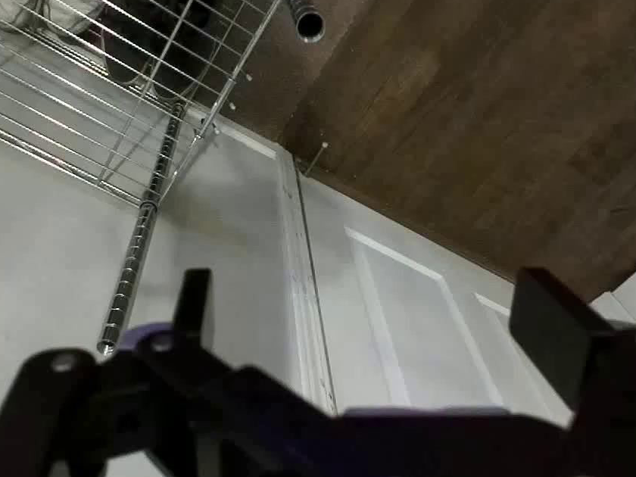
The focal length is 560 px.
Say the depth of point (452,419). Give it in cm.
10.1 cm
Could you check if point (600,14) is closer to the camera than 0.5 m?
no
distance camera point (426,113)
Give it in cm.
99.2 cm
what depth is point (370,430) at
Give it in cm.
9.5 cm
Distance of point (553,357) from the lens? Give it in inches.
5.8 in
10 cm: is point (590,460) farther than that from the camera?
no
